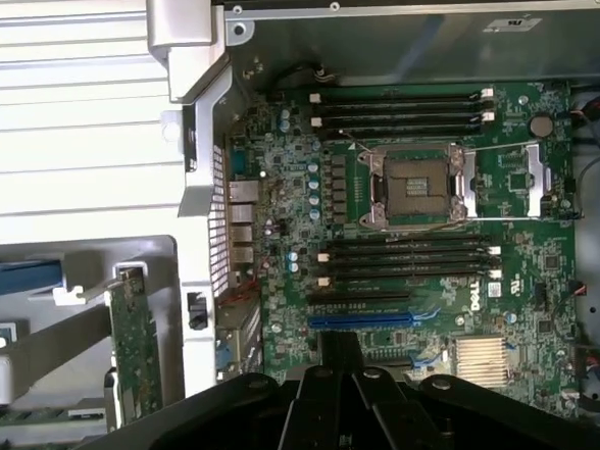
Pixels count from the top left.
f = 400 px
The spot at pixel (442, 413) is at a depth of 9.6cm.
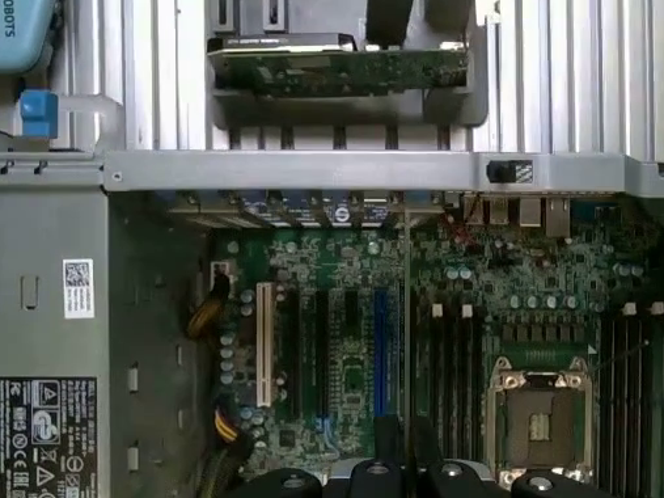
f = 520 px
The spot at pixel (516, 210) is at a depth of 34.3cm.
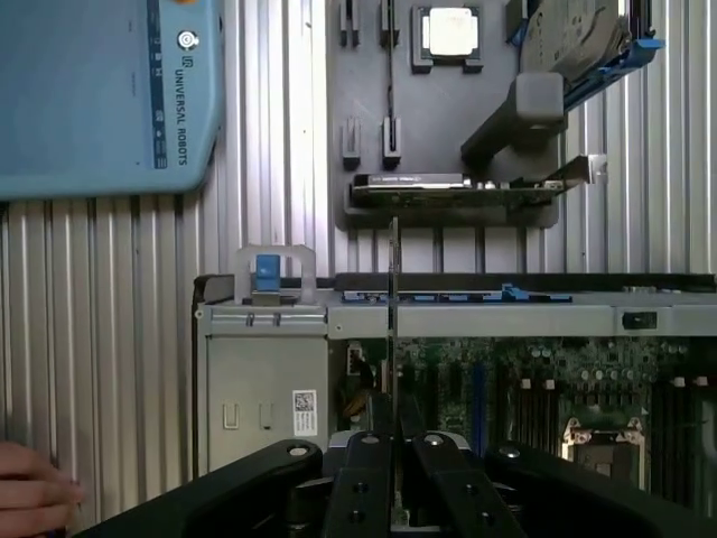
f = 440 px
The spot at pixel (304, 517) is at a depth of 9.6cm.
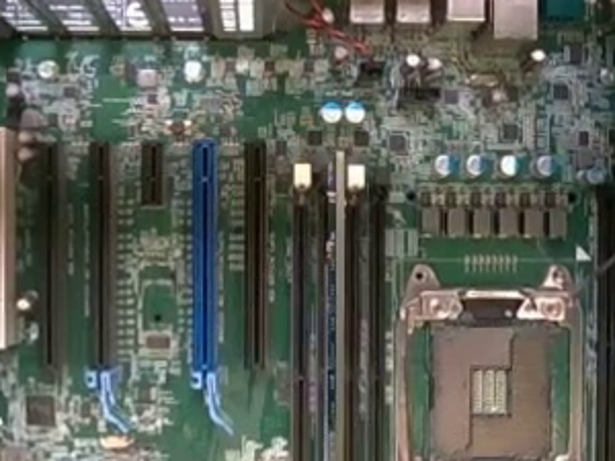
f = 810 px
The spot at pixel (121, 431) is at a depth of 32.1cm.
